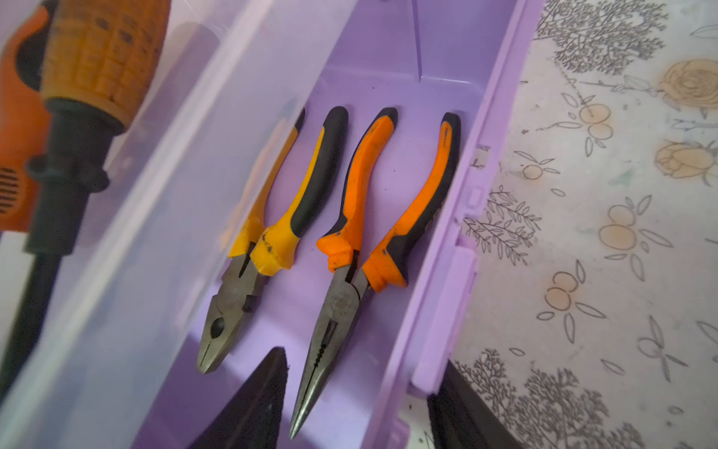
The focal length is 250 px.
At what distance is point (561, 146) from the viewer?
131 millimetres

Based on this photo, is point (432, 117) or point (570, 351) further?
point (432, 117)

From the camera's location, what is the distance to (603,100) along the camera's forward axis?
0.430ft

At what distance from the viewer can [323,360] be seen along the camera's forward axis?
0.116 m

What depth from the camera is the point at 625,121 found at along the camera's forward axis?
0.125 meters

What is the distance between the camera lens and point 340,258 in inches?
4.98

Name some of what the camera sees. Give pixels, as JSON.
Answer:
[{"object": "latch", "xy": [447, 311]}]

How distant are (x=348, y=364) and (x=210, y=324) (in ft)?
0.250

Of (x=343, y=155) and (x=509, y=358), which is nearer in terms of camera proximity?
(x=509, y=358)

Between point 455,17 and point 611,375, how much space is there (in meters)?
0.158

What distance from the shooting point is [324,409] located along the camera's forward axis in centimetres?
12.4

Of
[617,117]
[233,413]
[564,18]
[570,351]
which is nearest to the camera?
[233,413]

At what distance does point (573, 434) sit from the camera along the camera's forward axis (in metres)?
0.098

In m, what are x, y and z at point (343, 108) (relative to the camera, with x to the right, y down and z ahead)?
(-0.007, -0.065, 0.157)

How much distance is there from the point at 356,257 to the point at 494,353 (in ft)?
0.245

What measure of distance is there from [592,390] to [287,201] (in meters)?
0.168

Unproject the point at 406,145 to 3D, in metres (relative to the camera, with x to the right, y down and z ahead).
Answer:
(0.031, -0.041, 0.151)

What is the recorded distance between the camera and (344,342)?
0.383 feet
